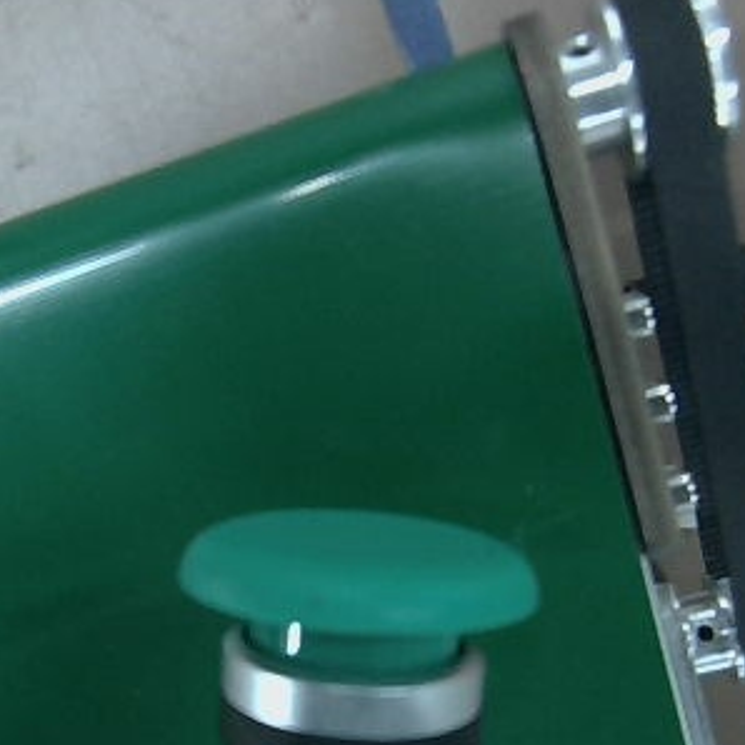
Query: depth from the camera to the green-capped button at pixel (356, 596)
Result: 135 millimetres
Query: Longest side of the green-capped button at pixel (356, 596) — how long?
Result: 43 millimetres
